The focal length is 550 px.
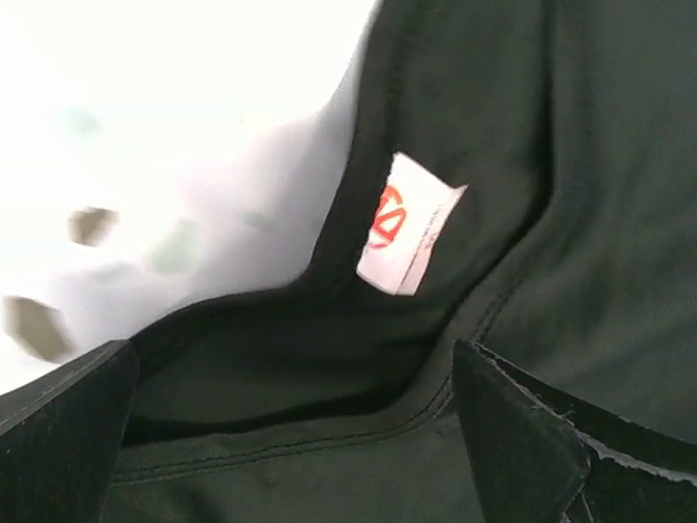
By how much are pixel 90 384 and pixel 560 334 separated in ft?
0.449

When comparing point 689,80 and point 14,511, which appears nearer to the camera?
point 14,511

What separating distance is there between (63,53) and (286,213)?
0.065 m

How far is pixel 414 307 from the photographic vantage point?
0.162m

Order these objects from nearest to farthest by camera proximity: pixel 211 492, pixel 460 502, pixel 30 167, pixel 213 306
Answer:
pixel 30 167
pixel 213 306
pixel 211 492
pixel 460 502

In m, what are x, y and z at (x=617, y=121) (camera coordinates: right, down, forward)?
(0.076, -0.040, 0.158)

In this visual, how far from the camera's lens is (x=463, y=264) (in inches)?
6.31

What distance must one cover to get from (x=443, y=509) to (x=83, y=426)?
132 mm

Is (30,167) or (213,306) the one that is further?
(213,306)

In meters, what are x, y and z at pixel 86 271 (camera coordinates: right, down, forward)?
(-0.069, 0.003, 0.139)

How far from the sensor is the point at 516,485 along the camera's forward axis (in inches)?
4.10

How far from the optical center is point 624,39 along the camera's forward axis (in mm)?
151

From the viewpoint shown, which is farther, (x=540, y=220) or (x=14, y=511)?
(x=540, y=220)

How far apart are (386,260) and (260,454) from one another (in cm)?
7.3

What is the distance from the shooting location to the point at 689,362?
0.638 feet

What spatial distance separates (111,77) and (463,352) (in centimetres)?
10.9

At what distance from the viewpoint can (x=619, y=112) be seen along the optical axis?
0.515 ft

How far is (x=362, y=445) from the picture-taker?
0.176 m

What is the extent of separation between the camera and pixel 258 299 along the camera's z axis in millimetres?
151

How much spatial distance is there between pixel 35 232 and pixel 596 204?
0.509ft

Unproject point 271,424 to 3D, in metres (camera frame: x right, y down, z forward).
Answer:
(-0.024, 0.050, 0.166)

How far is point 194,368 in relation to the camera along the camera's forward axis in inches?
6.05

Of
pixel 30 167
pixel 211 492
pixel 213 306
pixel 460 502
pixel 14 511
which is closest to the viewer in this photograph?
pixel 14 511
